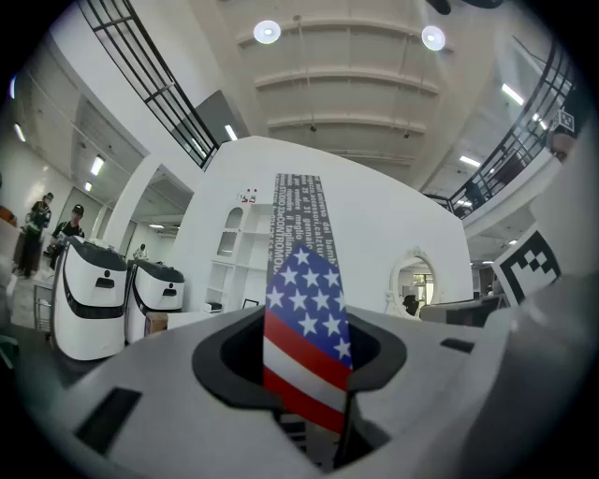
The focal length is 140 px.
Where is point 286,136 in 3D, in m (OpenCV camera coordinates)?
(-0.502, -3.966, 4.833)

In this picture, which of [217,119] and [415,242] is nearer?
[415,242]

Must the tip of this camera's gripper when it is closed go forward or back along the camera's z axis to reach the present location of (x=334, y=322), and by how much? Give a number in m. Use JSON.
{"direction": "back", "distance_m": 0.030}

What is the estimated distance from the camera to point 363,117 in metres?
3.958

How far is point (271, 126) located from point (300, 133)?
3.735ft

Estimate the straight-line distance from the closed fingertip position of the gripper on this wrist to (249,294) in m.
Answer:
1.441

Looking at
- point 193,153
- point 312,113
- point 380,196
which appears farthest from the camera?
point 312,113

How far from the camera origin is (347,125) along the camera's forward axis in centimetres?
419.4

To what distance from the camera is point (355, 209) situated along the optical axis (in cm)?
152.9

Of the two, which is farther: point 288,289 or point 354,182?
point 354,182

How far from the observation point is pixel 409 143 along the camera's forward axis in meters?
4.027

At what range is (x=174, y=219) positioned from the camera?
3.253 m

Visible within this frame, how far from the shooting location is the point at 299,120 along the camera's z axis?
435.9cm

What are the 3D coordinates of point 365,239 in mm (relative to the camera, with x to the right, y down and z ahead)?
(680, 16, 1388)

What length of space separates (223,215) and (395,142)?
20.494ft

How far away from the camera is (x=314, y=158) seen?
1.932 meters

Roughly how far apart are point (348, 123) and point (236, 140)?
4.043m

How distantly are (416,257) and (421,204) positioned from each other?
0.753m

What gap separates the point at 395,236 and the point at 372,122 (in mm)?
5079

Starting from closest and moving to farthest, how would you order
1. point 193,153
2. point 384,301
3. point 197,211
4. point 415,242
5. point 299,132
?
point 384,301 → point 415,242 → point 197,211 → point 193,153 → point 299,132

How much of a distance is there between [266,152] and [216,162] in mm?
1043

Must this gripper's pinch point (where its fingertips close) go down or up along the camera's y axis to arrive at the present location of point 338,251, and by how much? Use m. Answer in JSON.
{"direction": "down", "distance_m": 0.084}

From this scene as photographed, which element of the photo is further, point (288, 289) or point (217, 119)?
point (217, 119)

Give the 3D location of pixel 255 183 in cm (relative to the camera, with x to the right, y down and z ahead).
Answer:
(-63.0, -75.8, 187.8)

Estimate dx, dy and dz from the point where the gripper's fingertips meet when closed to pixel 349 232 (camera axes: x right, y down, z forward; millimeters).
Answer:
(514, -106, 1325)

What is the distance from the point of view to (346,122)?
4.077m

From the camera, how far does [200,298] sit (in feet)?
4.539
